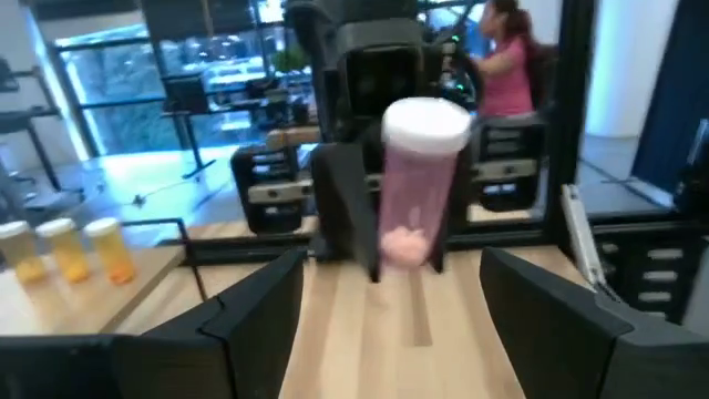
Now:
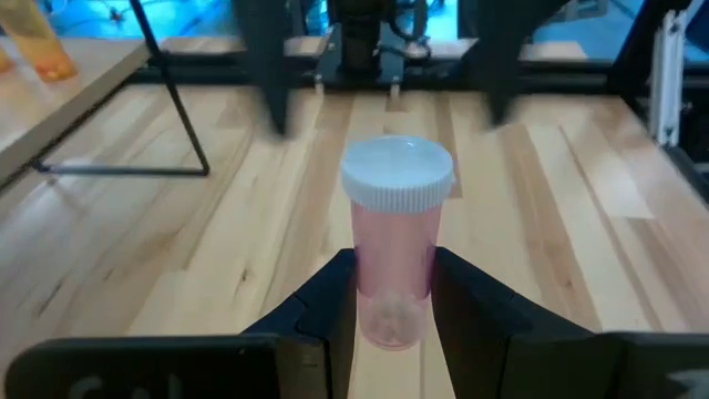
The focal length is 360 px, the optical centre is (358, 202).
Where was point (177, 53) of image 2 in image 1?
[196, 239]
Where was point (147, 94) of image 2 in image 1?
[174, 275]
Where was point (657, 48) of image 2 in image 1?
[566, 208]
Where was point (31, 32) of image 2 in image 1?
[116, 254]
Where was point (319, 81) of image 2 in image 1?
[312, 255]
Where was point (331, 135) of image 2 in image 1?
[323, 299]
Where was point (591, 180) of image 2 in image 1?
hidden
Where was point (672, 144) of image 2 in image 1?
[601, 281]
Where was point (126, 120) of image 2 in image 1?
[153, 299]
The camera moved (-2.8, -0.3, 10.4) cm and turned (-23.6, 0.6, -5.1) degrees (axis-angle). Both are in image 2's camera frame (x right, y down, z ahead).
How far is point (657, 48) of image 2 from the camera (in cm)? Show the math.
Match in image 1: (566, 208)
Lens distortion: small
Corrected for the turn = (566, 208) rotated by (23.6, -0.6, 5.1) degrees = (581, 73)
Shift in x = 581 − 657 = -76 px
Pixels from centre = 581 − 358 = 223 px
Depth = (focal length × move right − pixels from centre × move ahead) ÷ shift = (360 × (-2.8) − 223 × 10.4) ÷ (-76) = (-1008 − 2319.2) ÷ (-76) = -3327.2 ÷ (-76) = 43.8 cm
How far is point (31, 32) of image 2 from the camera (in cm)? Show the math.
Match in image 1: (116, 254)
Lens distortion: small
Corrected for the turn = (116, 254) rotated by (23.6, -0.6, 5.1) degrees = (104, 79)
Shift in x = 104 − 31 = 73 px
Pixels from centre = 104 − 358 = -254 px
Depth = (focal length × move right − pixels from centre × move ahead) ÷ shift = (360 × (-2.8) − (-254) × 10.4) ÷ 73 = (-1008 − (-2641.6)) ÷ 73 = 1633.6 ÷ 73 = 22.4 cm
